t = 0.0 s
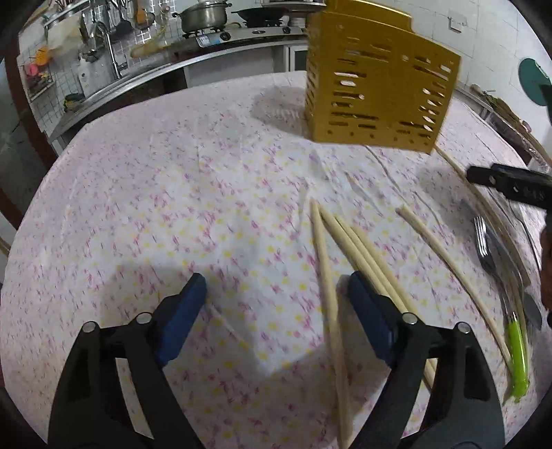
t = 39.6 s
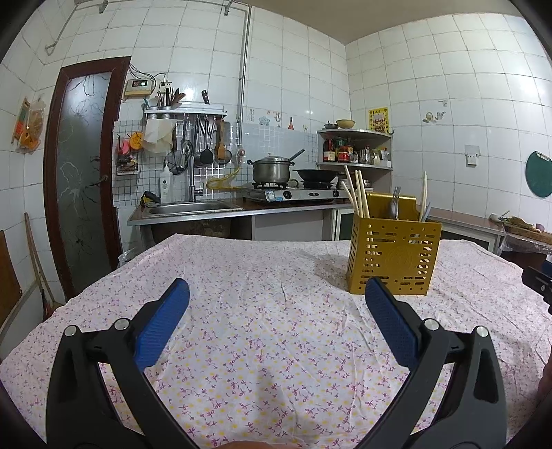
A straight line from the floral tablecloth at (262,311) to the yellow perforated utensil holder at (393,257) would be 21.9 centimetres long.
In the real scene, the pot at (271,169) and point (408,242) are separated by 110.4 centimetres, point to point.
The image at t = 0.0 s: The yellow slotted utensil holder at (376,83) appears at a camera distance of 14.7 centimetres.
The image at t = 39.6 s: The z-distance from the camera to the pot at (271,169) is 131.0 centimetres.
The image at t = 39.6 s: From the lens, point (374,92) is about 181.9 centimetres away.
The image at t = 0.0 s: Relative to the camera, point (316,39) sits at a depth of 12.6 centimetres.
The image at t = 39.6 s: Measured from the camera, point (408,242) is 29.2 centimetres away.
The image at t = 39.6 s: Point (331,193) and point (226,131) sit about 89.1 centimetres from each other.
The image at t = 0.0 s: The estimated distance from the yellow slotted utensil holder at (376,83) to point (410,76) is 3.9 centimetres.
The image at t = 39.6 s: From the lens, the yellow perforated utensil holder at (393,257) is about 30.2 centimetres away.
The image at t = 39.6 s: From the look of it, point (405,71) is 142.8 centimetres from the camera.
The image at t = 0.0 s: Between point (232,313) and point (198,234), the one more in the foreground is point (232,313).
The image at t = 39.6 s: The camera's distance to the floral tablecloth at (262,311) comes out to 27.7 centimetres.
